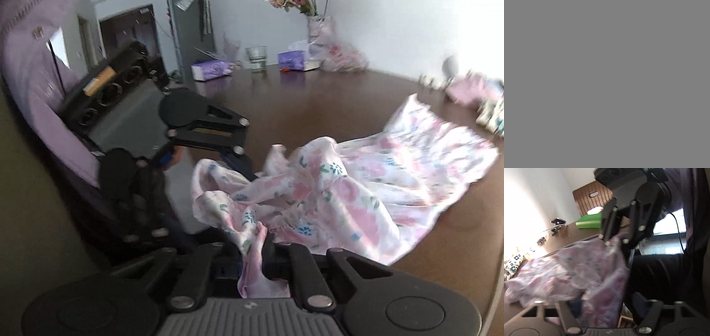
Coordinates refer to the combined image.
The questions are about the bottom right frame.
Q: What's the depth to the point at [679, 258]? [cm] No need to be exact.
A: It's roughly 29 cm from the lens.
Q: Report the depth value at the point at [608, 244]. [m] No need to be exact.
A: I'd estimate 0.17 m.
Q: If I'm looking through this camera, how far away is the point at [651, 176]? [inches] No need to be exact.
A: I'd say 6 in.
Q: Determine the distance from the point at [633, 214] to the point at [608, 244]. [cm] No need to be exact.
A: Around 5 cm.
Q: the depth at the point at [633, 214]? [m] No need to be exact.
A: About 0.15 m from the camera.
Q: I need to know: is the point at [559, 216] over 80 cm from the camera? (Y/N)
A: Y
